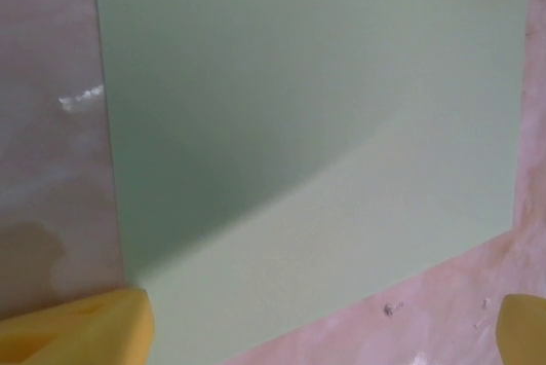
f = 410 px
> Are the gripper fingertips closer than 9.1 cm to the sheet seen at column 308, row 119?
Yes.
